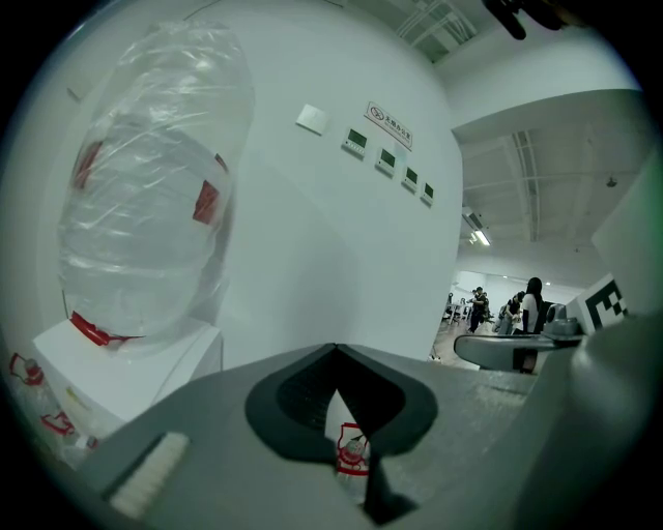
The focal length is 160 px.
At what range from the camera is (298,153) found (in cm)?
35.3

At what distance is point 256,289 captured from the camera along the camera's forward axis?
14.04 inches

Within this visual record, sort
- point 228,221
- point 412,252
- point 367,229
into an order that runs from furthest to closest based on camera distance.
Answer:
point 412,252 → point 367,229 → point 228,221

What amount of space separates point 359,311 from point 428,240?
1.380 feet

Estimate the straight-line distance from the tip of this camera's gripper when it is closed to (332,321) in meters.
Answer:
0.364

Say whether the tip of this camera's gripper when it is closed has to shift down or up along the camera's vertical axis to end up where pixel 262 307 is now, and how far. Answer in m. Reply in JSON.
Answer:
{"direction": "down", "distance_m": 0.057}

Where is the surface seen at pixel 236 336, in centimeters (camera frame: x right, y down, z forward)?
(-25.3, 18.8, 34.4)

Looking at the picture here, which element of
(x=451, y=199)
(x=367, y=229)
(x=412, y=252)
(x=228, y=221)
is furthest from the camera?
(x=451, y=199)

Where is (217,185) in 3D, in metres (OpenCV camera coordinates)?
(-0.170, -0.115, 0.180)

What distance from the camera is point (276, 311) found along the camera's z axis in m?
0.383

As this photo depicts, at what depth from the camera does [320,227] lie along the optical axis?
408 millimetres

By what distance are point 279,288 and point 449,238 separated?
0.801m

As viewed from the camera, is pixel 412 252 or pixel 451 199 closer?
pixel 412 252

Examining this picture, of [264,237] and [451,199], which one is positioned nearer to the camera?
[264,237]

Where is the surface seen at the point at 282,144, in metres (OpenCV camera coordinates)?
(-0.134, -0.310, 0.331)

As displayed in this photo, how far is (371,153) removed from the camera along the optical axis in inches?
17.37

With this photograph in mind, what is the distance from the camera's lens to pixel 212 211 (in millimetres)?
195

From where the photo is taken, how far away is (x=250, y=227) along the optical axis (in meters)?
0.334

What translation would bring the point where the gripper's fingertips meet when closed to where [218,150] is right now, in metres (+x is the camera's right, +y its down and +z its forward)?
(-0.168, -0.210, 0.046)

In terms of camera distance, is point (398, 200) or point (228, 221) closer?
point (228, 221)

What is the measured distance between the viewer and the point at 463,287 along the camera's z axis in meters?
3.746

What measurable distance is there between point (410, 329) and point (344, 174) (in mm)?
665

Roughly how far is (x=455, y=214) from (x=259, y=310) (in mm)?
977

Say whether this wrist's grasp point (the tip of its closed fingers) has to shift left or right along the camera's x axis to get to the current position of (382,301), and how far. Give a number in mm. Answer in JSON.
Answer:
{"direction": "right", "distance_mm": 162}

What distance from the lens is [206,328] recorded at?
0.883 feet

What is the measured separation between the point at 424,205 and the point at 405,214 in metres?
0.133

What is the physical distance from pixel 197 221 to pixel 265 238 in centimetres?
18.9
